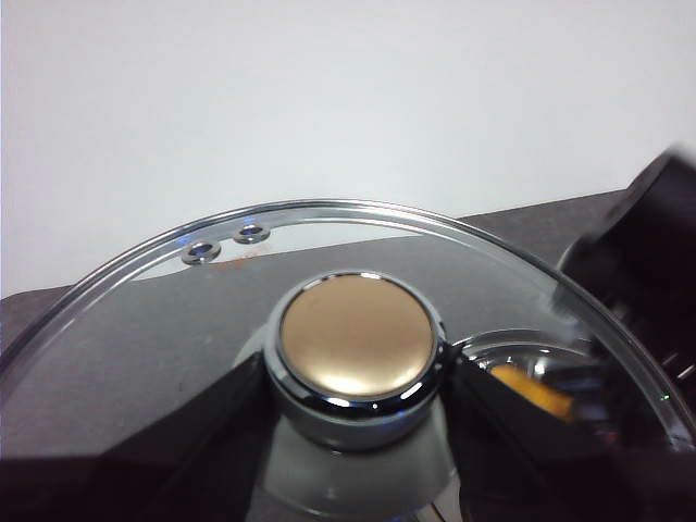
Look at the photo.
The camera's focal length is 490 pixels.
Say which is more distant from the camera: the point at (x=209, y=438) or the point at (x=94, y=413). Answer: The point at (x=94, y=413).
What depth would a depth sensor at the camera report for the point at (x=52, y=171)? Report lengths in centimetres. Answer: Approx. 74.4 cm.
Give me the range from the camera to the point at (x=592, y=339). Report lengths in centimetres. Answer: Approx. 18.0 cm.
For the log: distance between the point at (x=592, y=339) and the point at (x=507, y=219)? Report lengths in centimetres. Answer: Approx. 75.9 cm.
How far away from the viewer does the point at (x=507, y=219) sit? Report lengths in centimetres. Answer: Approx. 90.6 cm.
